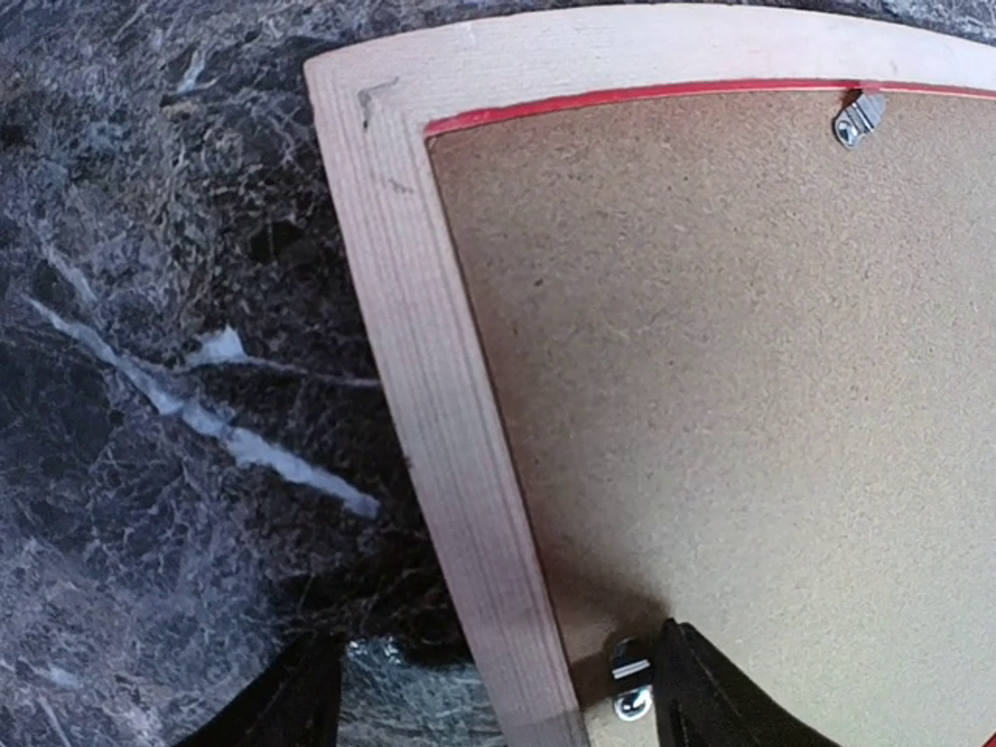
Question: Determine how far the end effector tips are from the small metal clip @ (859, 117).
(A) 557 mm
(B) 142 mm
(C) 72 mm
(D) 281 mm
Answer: (B)

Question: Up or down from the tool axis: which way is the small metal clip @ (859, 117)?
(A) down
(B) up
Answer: (B)

